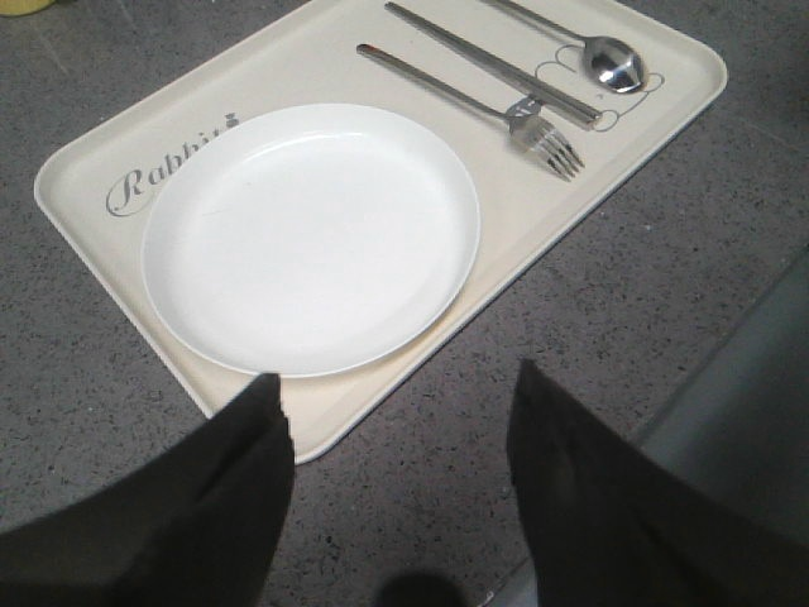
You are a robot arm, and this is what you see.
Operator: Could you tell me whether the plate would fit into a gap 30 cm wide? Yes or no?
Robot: Yes
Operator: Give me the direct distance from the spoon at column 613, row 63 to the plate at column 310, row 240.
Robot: 23.1 cm
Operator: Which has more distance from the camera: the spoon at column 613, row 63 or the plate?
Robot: The spoon
